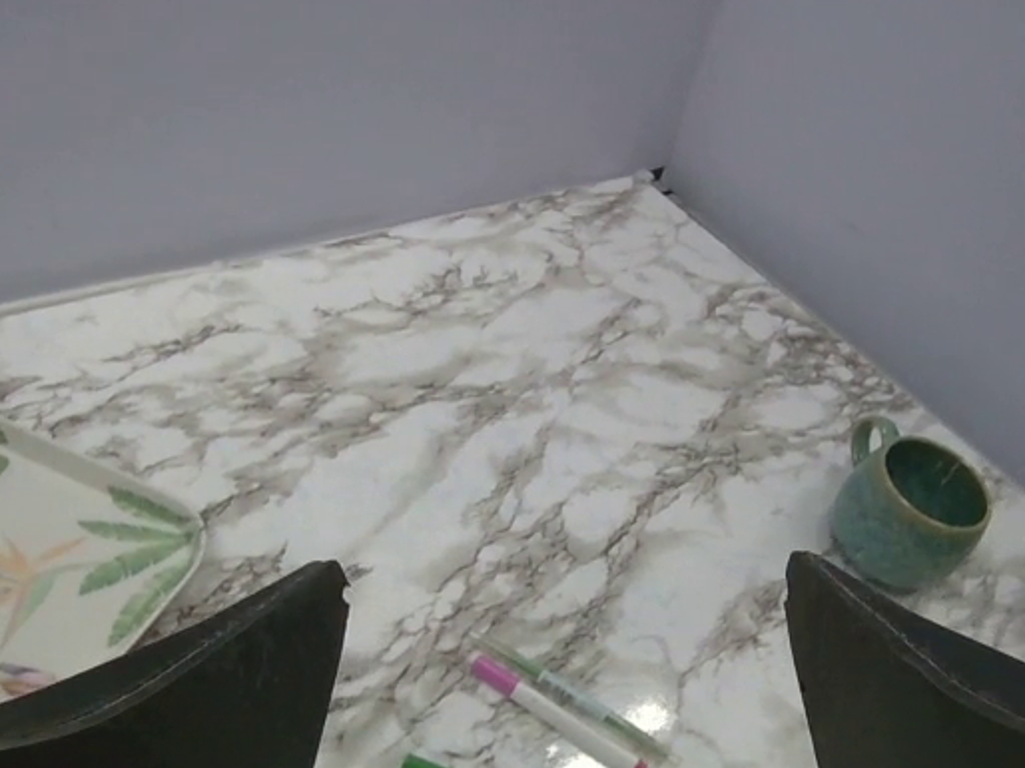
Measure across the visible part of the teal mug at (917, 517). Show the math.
Real span ~ 10.2 cm
Endpoints: (845, 483), (974, 545)
Span in the image = sqrt((974 - 845)**2 + (545 - 483)**2) = 143 px
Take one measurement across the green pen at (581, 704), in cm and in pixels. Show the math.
Real span ~ 13.8 cm
Endpoints: (480, 637), (664, 759)
Span in the image = sqrt((664 - 480)**2 + (759 - 637)**2) = 221 px
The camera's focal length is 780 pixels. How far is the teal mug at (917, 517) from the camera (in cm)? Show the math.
Distance from the camera = focal length * real span / span in the image = 780 * 10.2 / 143 = 55.6 cm
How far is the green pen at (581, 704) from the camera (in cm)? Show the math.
Distance from the camera = focal length * real span / span in the image = 780 * 13.8 / 221 = 48.7 cm
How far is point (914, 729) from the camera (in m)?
0.088
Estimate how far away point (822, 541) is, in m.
0.632
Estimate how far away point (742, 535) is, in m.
0.616
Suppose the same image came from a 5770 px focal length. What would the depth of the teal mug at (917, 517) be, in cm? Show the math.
Distance from the camera = focal length * real span / span in the image = 5770 * 10.2 / 143 = 411.6 cm
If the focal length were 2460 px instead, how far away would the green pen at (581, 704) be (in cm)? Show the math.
Distance from the camera = focal length * real span / span in the image = 2460 * 13.8 / 221 = 153.6 cm
